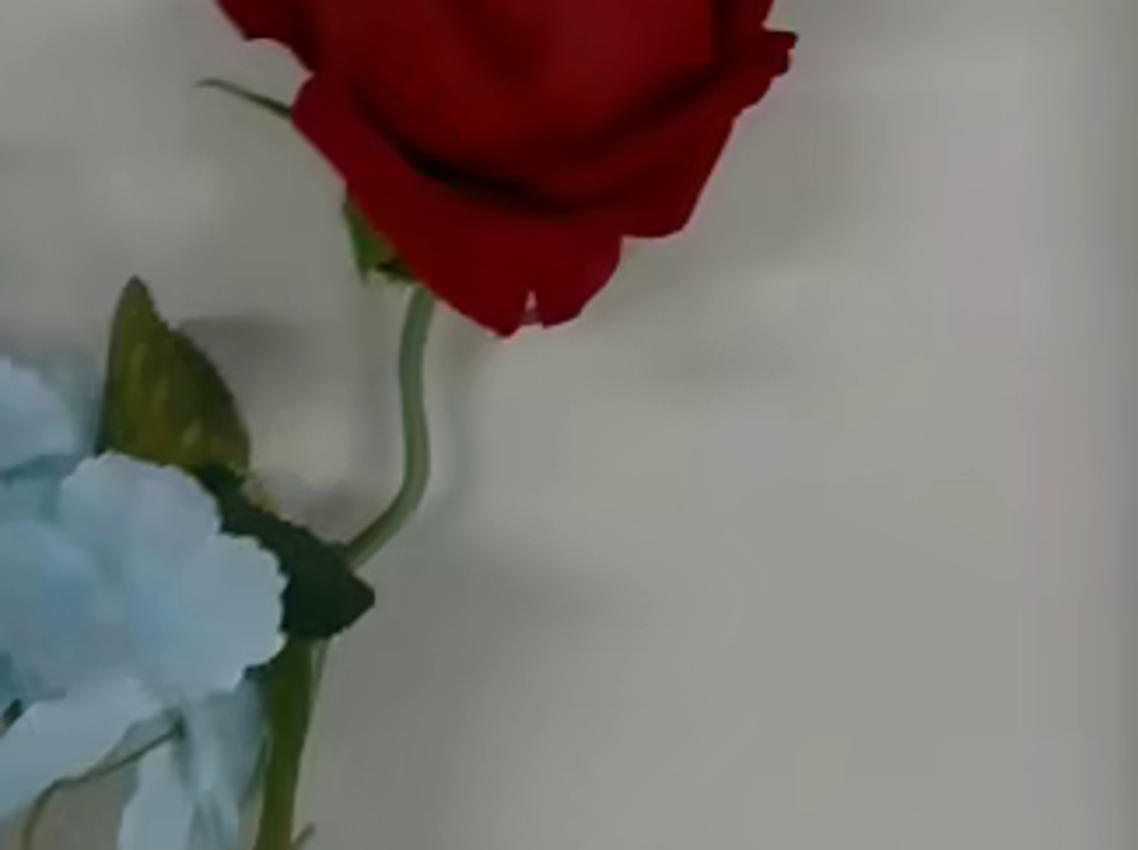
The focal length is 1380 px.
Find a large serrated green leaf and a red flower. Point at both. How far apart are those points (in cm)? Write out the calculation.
Large serrated green leaf: pixel (162, 390), depth ≈ 25.0 cm
Red flower: pixel (512, 1), depth ≈ 18.3 cm
Gap in the image plane ≈ 7.8 cm
Depth gap = 25.0 - 18.3 = 6.7 cm
Total distance = sqrt(gap in the image plane^2 + depth gap^2) = sqrt(7.8^2 + 6.7^2) = 10.3 cm
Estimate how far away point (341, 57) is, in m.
0.197
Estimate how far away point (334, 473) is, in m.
0.261
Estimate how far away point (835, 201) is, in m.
0.238
